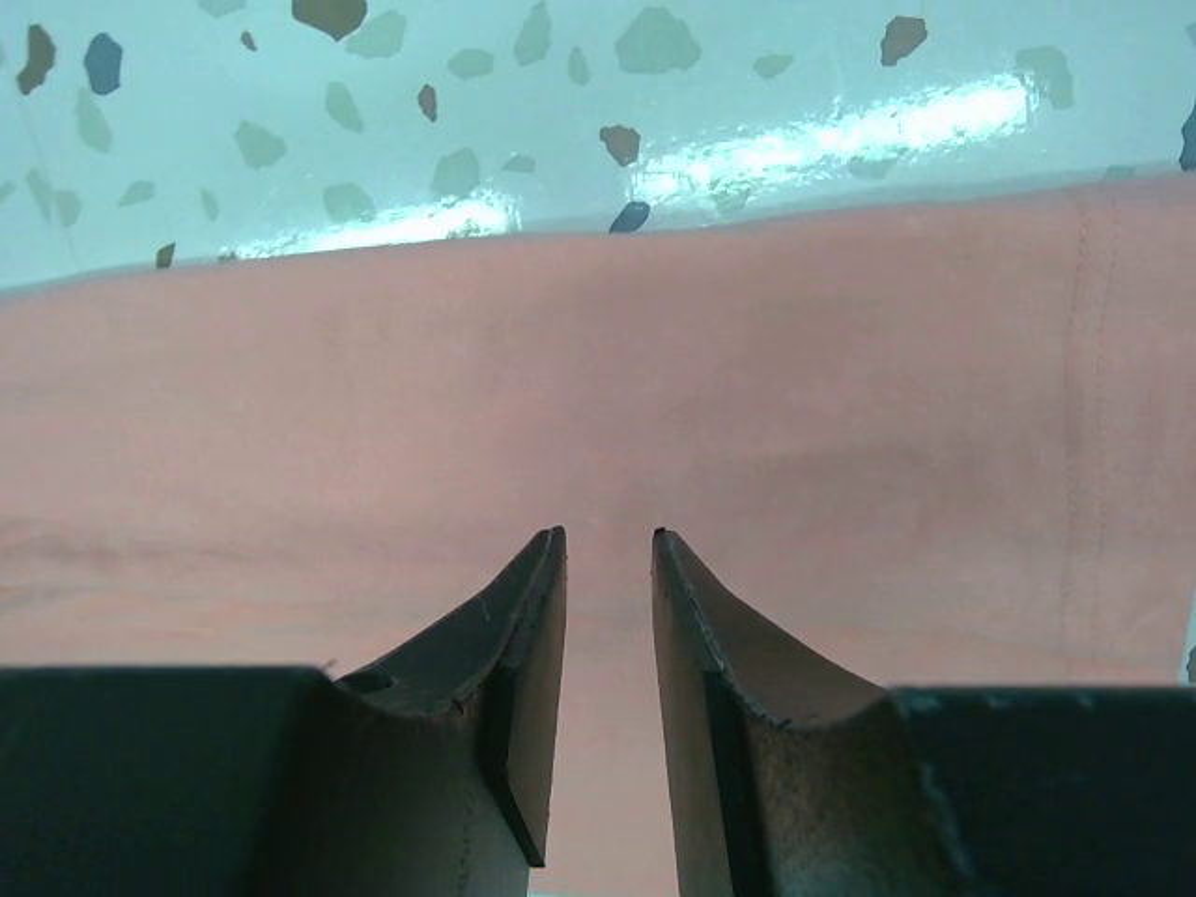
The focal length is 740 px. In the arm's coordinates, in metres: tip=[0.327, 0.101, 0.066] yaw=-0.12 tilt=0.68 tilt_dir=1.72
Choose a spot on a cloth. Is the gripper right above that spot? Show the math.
Cloth: at (911, 419)
Spot straight below the gripper: (651, 480)
Error right in the image: about 0.065 m
Error up in the image: about 0.019 m
Image right, in the arm's axes = (cos(yaw), sin(yaw)) = (cos(-0.12), sin(-0.12)) = (0.993, -0.120)
Image up, in the arm's axes = (-sin(yaw), cos(yaw)) = (0.120, 0.993)
Move = error right * image right + error up * image up = 0.065 * (0.993, -0.120) + 0.019 * (0.120, 0.993) = (0.067, 0.011) m
Goal = tip + move = (0.327, 0.101) + (0.067, 0.011) = (0.394, 0.112) m
Distance to move = sqrt(0.067^2 + 0.011^2) = 0.068 m
Lined up (within 0.02 m)? 0.068 >= 0.02, so no
